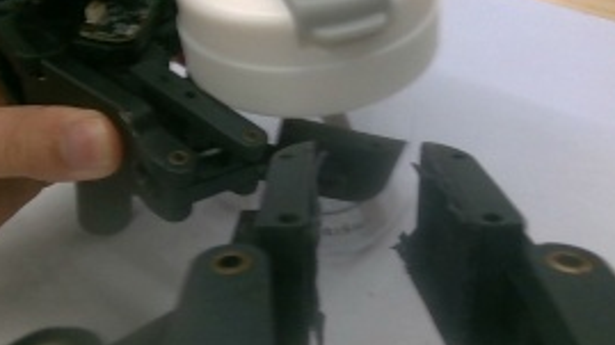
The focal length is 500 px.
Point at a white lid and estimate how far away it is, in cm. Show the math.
Location: (289, 62)
Edge pixels: (179, 14), (435, 14)
Size in the image = 435 - 179 = 256 px
Real size: about 7.2 cm
Distance from the camera = focal length * real size / size in the image = 500 * 7.2 / 256 = 14.1 cm
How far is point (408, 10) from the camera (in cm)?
13.3
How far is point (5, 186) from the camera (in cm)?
17.2
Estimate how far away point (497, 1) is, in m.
0.351
